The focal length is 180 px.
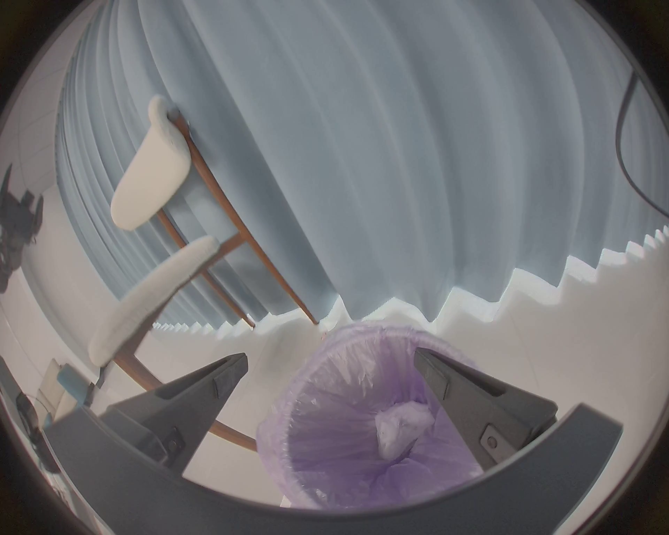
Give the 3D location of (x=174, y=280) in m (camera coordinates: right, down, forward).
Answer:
(-0.245, 0.019, 0.222)

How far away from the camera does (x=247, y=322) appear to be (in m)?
0.751

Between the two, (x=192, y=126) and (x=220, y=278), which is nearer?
(x=192, y=126)

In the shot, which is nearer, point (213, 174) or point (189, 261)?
point (189, 261)

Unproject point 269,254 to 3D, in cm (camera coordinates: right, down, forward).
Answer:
(-16.7, -3.6, 46.2)

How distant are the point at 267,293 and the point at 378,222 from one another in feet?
1.618

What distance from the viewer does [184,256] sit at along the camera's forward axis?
0.252 metres

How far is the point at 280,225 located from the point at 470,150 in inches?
16.92

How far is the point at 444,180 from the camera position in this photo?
29.9cm

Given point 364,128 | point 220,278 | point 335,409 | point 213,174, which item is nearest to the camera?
point 335,409

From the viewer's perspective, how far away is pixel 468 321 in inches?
15.64

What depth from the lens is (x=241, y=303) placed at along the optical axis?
27.09 inches

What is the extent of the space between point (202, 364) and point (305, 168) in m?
0.938

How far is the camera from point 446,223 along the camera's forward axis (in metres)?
0.336

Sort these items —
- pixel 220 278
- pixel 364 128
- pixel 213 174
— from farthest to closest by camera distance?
1. pixel 220 278
2. pixel 213 174
3. pixel 364 128

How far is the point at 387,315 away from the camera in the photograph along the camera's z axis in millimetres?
537

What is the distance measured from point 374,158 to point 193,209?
549 mm

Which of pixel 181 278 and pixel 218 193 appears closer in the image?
pixel 181 278

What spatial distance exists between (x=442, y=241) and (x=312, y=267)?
348mm

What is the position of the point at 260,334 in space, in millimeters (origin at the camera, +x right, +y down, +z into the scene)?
(-311, 279, 711)

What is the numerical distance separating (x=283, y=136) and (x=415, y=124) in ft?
0.725

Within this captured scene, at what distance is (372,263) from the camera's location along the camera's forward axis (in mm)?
457

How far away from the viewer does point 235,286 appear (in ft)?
2.103
